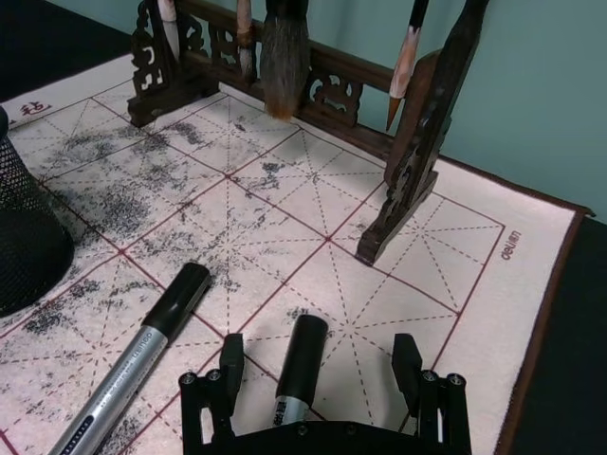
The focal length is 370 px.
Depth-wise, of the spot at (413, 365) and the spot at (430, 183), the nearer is the spot at (413, 365).
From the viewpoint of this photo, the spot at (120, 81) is 40.3 centimetres away.
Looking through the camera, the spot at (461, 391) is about 12.8 centimetres away.
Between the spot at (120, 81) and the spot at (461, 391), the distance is 43.0 centimetres.
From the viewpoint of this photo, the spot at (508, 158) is 31.7 centimetres away.
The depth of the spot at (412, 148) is 21.3 centimetres.
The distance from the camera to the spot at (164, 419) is 18.3 centimetres.
